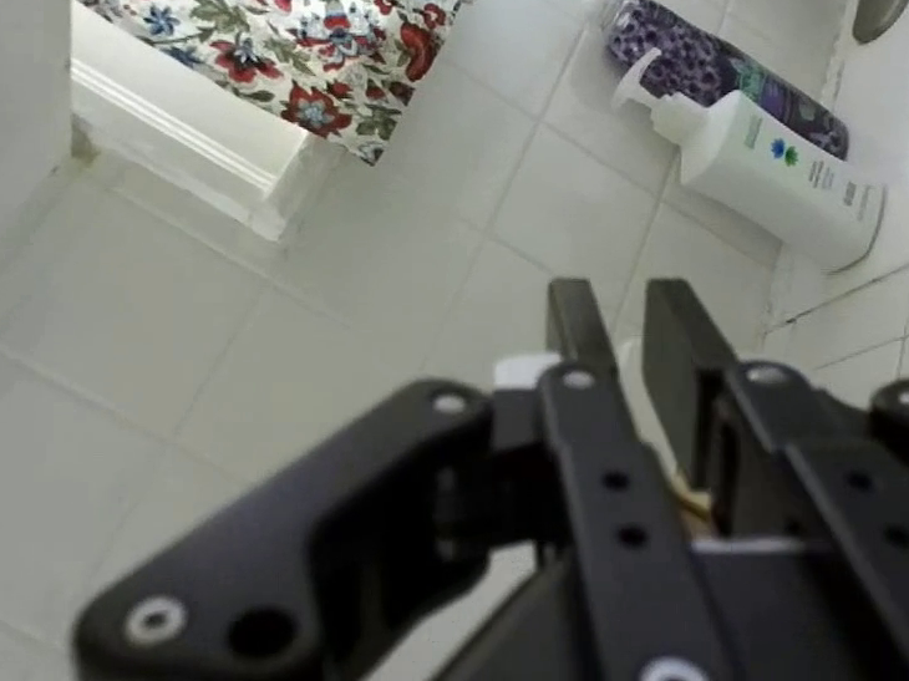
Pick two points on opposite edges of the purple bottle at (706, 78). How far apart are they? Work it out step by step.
Real span ≈ 22.1 cm
Edge pixels: (605, 21), (843, 156)
Span in the image = √((843 − 605)² + (156 − 21)²) = 274 px
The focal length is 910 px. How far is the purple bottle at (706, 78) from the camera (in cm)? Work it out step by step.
Distance = focal length × real span ÷ span in the image = 910 × 22.1 ÷ 274 = 73.4 cm
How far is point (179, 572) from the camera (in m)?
0.09
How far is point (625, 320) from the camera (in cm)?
65.4
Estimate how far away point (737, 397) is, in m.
0.12
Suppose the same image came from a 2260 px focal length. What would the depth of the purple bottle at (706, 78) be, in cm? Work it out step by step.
Distance = focal length × real span ÷ span in the image = 2260 × 22.1 ÷ 274 = 182.3 cm
